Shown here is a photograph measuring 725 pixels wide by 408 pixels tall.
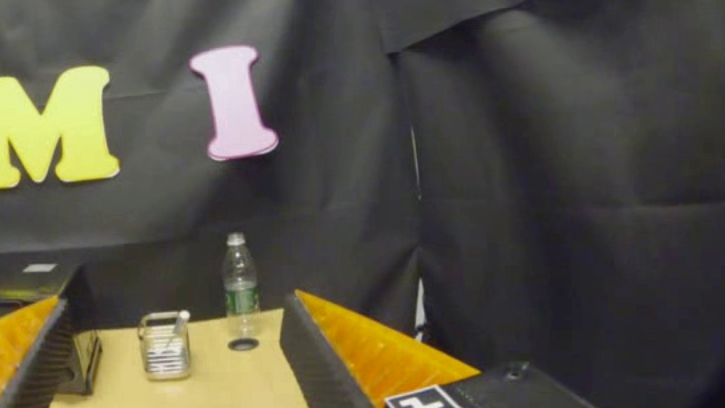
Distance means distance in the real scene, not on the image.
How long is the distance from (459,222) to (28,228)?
1.03m

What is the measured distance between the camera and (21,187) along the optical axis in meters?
0.74

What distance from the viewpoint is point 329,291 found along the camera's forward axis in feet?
3.60

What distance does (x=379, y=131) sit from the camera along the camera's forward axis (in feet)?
3.77

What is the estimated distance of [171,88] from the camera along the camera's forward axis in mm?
918

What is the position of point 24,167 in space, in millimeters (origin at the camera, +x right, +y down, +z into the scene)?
(-755, -74, 745)

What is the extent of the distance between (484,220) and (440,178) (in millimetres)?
185

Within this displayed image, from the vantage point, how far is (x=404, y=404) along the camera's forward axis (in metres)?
0.09

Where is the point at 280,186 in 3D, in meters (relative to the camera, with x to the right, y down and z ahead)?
(-0.202, -0.051, 1.041)

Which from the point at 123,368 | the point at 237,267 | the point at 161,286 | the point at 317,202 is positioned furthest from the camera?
the point at 317,202

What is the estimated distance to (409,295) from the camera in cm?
122.1

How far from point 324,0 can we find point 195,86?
49.7cm

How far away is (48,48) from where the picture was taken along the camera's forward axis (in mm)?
764

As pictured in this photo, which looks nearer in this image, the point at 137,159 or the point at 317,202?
the point at 137,159

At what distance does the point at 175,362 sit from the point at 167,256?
0.38 meters

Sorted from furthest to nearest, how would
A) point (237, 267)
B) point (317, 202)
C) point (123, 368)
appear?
point (317, 202) → point (237, 267) → point (123, 368)

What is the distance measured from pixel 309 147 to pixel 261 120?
14.8 centimetres

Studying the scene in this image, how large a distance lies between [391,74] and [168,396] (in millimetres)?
1034

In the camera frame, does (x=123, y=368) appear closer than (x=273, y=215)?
Yes

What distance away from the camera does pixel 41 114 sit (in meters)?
0.76

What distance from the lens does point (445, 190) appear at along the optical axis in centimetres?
109.9

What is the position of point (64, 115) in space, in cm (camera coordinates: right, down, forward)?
(-68.0, -22.6, 79.2)

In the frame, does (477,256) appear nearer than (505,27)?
No
